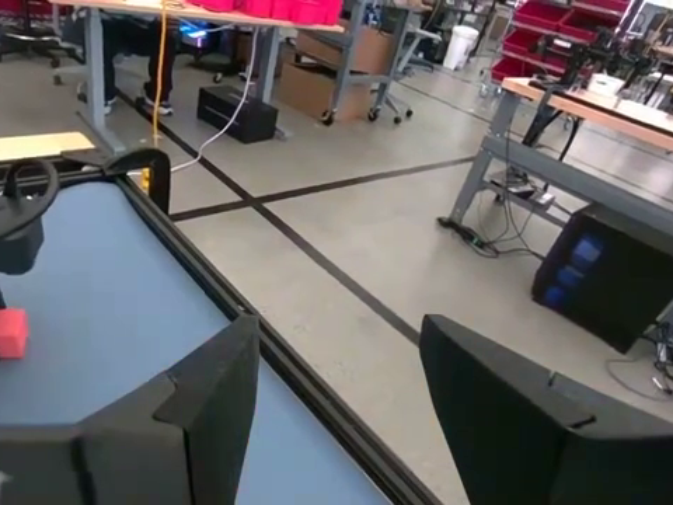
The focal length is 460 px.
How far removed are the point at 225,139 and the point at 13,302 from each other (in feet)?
8.75

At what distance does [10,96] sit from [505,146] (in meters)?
2.95

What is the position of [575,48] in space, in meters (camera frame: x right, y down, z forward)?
(1.194, -1.026, 2.375)

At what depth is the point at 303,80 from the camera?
3.50m

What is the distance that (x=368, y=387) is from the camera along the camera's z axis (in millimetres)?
1554

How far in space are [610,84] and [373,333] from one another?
197.2 cm

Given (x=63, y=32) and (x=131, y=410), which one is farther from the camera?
(x=63, y=32)

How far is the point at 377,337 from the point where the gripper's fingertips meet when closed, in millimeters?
1699

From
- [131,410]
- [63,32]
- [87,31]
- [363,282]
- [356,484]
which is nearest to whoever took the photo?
[131,410]

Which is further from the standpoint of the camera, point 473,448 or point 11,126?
point 11,126

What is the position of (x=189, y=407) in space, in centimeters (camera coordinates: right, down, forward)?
(-2.0, 2.1, 6.0)

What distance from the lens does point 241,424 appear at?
84mm

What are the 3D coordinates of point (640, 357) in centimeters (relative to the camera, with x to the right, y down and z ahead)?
(133.9, 46.3, 211.6)

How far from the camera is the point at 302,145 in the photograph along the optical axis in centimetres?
314.1

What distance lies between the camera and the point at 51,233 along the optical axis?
474mm

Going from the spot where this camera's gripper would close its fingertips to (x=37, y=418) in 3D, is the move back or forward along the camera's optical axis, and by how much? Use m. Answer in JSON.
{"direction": "forward", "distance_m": 0.202}

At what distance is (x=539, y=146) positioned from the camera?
2913 millimetres

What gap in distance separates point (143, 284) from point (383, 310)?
1523 mm

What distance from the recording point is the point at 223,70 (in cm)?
408.7

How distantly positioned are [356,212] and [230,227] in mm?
758

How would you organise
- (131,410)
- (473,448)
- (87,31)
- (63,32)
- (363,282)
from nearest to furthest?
(131,410), (473,448), (363,282), (87,31), (63,32)

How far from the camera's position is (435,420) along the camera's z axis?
1513 millimetres

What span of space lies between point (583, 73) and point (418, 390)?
195.1cm

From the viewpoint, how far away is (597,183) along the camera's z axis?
2205 millimetres

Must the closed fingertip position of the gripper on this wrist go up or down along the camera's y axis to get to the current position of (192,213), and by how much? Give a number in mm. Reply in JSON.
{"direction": "up", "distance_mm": 205}

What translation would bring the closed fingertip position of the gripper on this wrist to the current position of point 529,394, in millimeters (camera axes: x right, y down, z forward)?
(27, 2, -41)

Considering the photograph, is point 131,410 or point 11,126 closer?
point 131,410
